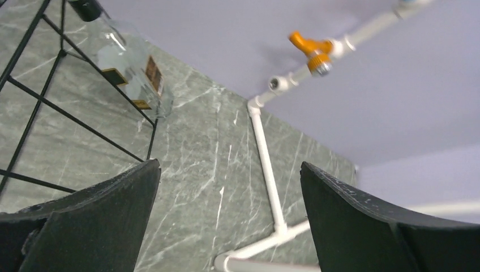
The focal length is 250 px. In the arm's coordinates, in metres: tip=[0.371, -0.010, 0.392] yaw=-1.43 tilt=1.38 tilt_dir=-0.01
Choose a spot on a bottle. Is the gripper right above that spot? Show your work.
Bottle: pixel (117, 50)
Going straight down, the gripper lands at: (105, 220)
Offset right in the picture ≈ -0.064 m (measured in the arm's xy plane; from this camera angle, the point appears right of the landing spot)
Offset up in the picture ≈ 0.220 m
Picture right, in the arm's axes = (cos(yaw), sin(yaw)) = (cos(-1.43), sin(-1.43)) = (0.140, -0.990)
Picture up, in the arm's axes = (-sin(yaw), cos(yaw)) = (0.990, 0.140)
Move = offset right × picture right + offset up × picture up = -0.064 × (0.140, -0.990) + 0.220 × (0.990, 0.140) = (0.209, 0.094) m
Target = tip + move = (0.371, -0.010) + (0.209, 0.094) = (0.580, 0.084) m
Length of the move = √(0.209² + 0.094²) = 0.229 m
Lined up (within 0.02 m)? 0.229 ≥ 0.02, so no
